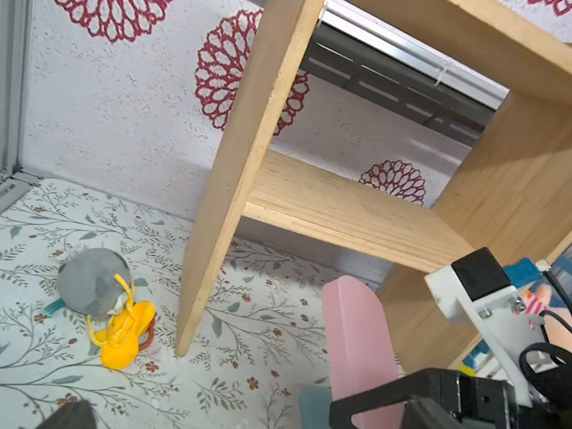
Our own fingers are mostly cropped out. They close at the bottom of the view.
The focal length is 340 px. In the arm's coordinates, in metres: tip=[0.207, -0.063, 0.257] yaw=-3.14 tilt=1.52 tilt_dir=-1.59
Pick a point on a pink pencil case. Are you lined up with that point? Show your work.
Pink pencil case: at (354, 335)
Spot straight below the gripper: below the picture
Error right in the picture ≈ 0.108 m
Error up in the picture ≈ 0.128 m
Picture right, in the arm's axes = (cos(yaw), sin(yaw)) = (cos(-3.14), sin(-3.14)) = (-1.000, -0.002)
Picture up, in the arm's axes = (-sin(yaw), cos(yaw)) = (0.002, -1.000)
Move = error right · picture right + error up · picture up = 0.108 · (-1.000, -0.002) + 0.128 · (0.002, -1.000) = (-0.108, -0.128) m
Goal = tip + move = (0.207, -0.063) + (-0.108, -0.128) = (0.099, -0.191) m
Length of the move = √((-0.108)² + (-0.128)²) = 0.167 m
Lined up (within 0.02 m)? 0.167 ≥ 0.02, so no
